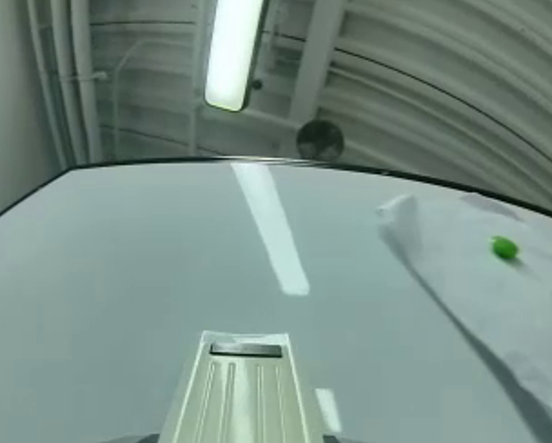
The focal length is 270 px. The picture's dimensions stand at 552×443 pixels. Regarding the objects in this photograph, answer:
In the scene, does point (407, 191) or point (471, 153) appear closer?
point (407, 191)

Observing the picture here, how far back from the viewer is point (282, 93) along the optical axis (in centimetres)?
148.3

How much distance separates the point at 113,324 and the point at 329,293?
0.152 metres

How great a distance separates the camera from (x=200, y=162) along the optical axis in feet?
1.468

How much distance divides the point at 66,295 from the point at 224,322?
14.5 centimetres

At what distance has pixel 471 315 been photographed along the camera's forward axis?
0.162 metres

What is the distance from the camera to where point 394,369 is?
0.427 feet

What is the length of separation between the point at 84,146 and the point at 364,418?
2.110 meters

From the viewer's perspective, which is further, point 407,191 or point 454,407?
point 407,191

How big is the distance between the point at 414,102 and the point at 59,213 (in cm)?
150.7

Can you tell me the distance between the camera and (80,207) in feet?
1.122

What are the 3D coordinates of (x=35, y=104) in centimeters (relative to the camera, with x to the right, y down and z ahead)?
(-153.6, -89.6, 146.6)

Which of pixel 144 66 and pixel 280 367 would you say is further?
pixel 144 66

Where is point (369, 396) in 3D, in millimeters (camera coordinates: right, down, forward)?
(50, 84, 117)

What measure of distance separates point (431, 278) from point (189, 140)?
5.171 ft

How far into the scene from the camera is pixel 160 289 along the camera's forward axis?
0.618 feet

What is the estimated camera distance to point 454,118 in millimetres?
1295

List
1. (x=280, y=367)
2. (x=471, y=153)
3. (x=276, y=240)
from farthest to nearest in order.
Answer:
(x=471, y=153) → (x=276, y=240) → (x=280, y=367)

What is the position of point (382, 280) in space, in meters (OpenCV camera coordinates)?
(0.078, 0.040, 0.194)

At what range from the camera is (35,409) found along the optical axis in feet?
0.320

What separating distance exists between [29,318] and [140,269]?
10.4cm

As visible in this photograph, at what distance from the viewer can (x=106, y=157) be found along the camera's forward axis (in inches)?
69.75

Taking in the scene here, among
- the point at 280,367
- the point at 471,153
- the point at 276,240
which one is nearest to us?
the point at 280,367
